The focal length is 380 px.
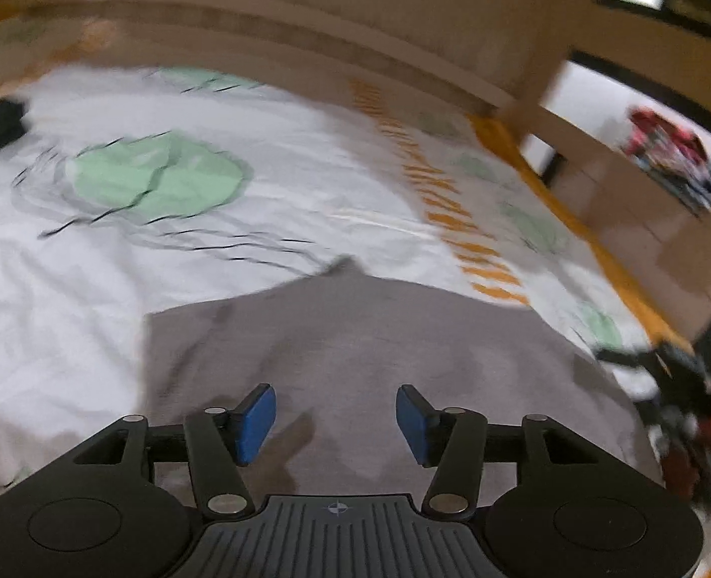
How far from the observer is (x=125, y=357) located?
201 mm

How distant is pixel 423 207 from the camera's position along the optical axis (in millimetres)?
557

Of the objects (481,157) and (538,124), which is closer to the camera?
(481,157)

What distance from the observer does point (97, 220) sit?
27.8cm

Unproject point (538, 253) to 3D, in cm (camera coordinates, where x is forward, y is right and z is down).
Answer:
(62.3, 33.3, -6.8)

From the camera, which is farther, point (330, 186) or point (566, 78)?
point (566, 78)

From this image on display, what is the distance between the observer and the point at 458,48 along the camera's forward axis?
3.565ft

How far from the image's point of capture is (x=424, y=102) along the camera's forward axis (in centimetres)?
113.0

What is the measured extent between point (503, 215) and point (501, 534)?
702 millimetres

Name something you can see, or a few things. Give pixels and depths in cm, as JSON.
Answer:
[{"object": "grey knit garment", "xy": [366, 344], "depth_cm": 26.0}]

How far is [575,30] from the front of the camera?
916mm

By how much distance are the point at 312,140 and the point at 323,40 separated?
66.6 centimetres

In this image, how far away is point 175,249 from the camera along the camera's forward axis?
293mm

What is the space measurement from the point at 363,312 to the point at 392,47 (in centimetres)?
110.9

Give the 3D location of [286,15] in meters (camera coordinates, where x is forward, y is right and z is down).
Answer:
(0.905, -0.194, -0.840)

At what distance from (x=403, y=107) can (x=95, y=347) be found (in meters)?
1.081

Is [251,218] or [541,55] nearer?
[251,218]

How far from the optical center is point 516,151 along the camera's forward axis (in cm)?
108.1
